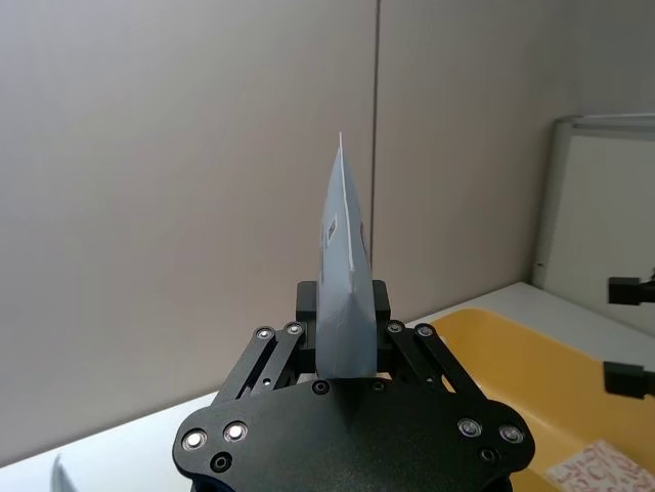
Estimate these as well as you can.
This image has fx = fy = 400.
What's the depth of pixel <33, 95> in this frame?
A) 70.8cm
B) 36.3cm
B
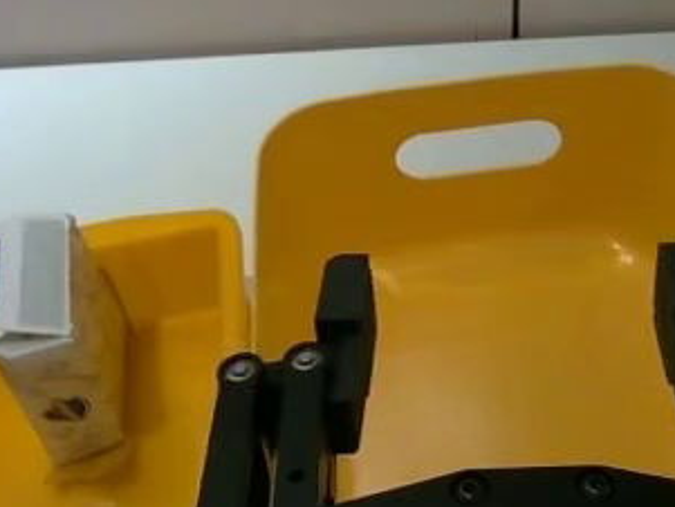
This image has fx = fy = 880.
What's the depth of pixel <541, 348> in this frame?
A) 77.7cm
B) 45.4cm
B
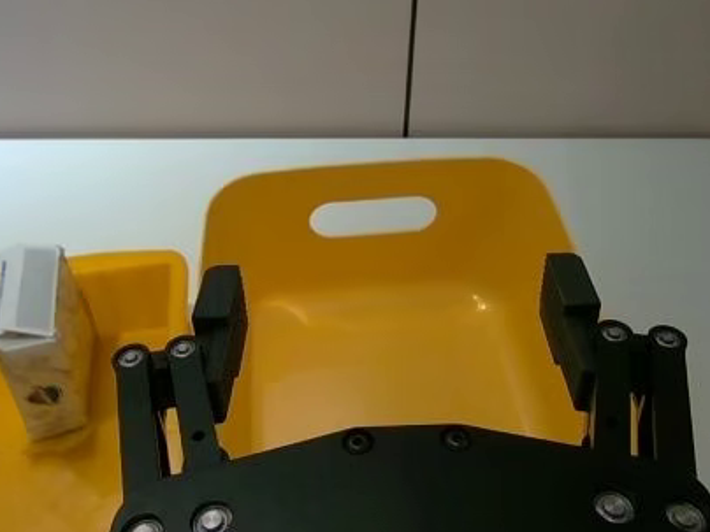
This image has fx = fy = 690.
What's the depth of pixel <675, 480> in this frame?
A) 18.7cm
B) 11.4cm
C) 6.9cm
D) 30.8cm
B
